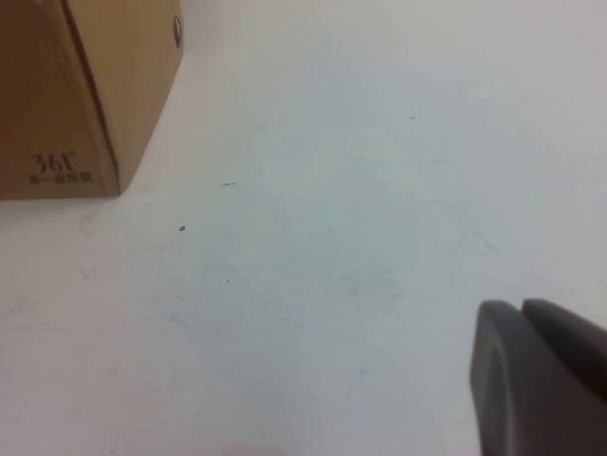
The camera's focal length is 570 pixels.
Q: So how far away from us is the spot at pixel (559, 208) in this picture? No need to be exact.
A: 32 centimetres
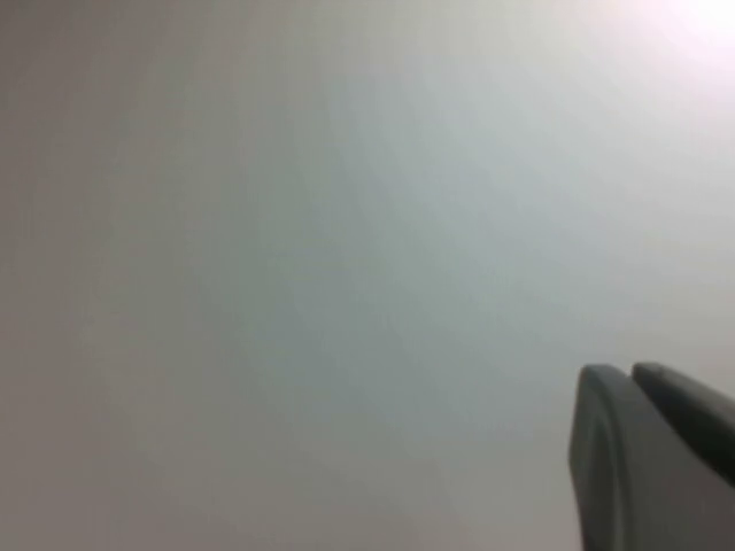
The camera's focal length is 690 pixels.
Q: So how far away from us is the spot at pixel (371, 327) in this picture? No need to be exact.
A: 78 centimetres
